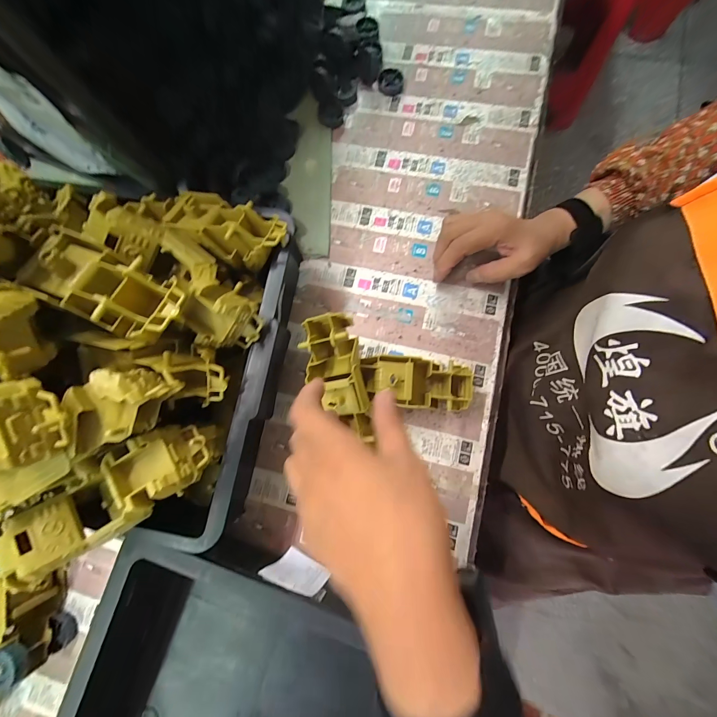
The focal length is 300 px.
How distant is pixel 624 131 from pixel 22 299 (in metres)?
1.751

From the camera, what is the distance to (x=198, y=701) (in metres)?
0.333

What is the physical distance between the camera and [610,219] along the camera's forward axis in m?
0.344

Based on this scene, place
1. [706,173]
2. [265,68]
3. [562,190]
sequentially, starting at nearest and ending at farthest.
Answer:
[706,173]
[265,68]
[562,190]

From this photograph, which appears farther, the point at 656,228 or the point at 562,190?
the point at 562,190

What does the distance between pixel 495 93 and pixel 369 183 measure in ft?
0.734

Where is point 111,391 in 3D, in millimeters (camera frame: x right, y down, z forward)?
(-173, 23, 213)

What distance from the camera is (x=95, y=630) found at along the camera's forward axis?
264 millimetres

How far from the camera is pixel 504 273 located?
1.155 ft

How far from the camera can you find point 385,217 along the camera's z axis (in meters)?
0.428

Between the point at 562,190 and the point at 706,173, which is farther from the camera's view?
the point at 562,190

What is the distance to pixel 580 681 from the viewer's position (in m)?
0.972

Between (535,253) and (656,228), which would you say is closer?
(656,228)

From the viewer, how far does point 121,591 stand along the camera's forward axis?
0.270m

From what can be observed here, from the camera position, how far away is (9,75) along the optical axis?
28.3 centimetres

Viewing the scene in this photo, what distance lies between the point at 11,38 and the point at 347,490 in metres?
0.406

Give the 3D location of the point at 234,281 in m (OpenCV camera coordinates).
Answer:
(-0.138, -0.086, 0.340)

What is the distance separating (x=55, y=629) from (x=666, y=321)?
2.217ft

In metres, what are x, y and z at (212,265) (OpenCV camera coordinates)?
(-0.137, -0.087, 0.284)

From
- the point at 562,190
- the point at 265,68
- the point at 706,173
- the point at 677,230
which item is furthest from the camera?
the point at 562,190

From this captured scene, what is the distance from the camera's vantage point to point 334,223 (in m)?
0.432

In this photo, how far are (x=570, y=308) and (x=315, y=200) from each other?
1.171 feet

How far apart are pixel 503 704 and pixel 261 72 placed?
66.8 centimetres
